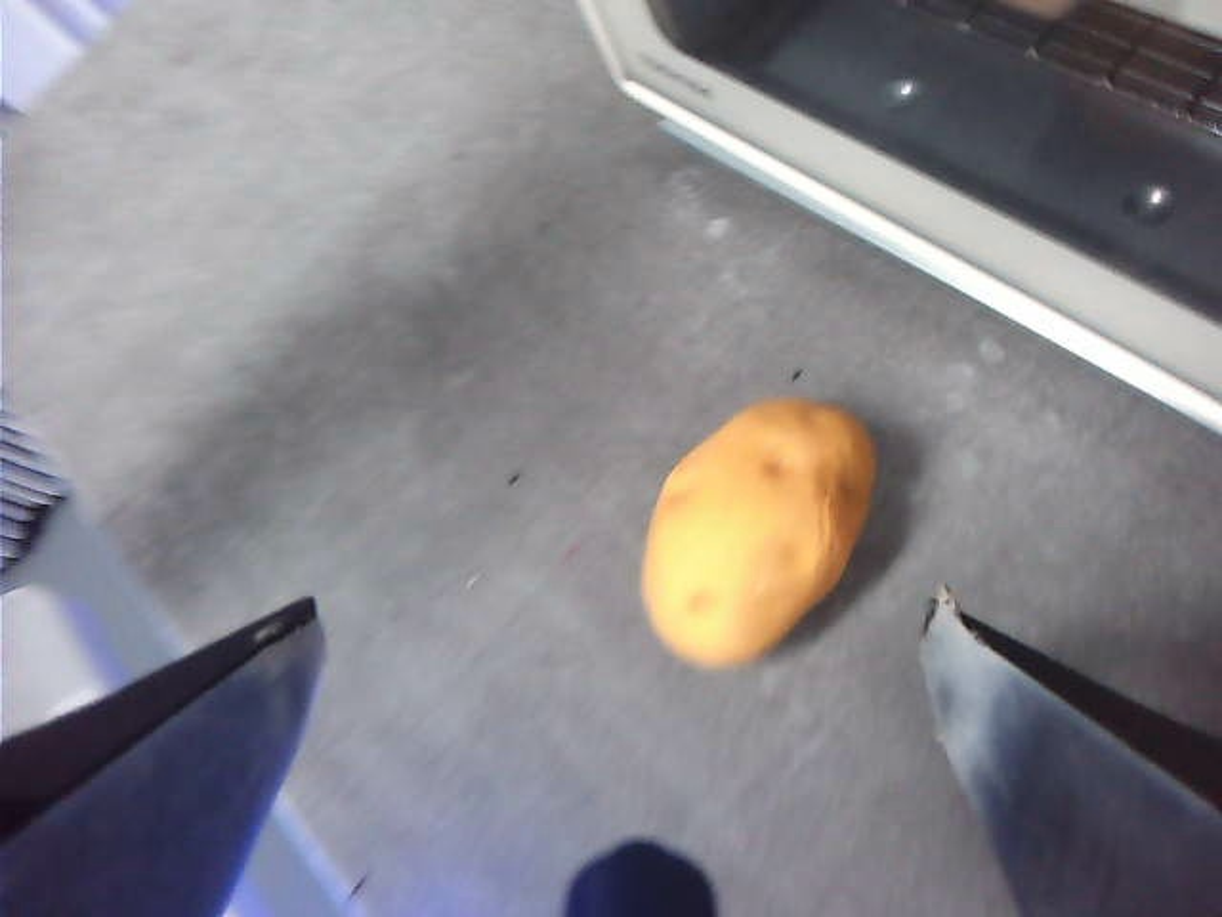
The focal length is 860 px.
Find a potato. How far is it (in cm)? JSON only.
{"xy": [760, 511], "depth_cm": 26.2}
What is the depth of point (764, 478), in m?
0.266
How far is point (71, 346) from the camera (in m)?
0.480
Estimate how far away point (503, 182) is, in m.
0.421
